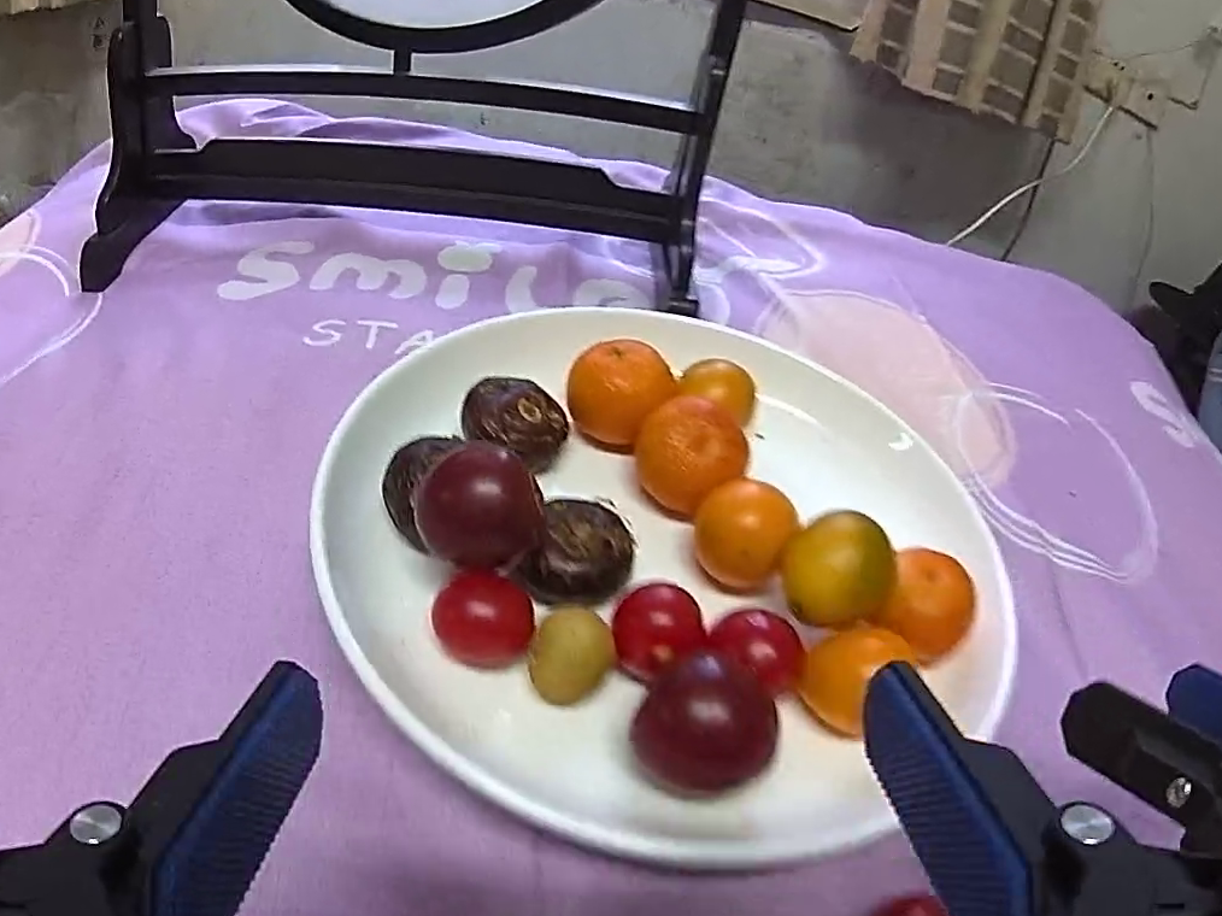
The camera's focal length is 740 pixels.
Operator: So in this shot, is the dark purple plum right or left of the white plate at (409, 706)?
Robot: Right.
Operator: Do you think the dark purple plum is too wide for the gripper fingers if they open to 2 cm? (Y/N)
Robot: Y.
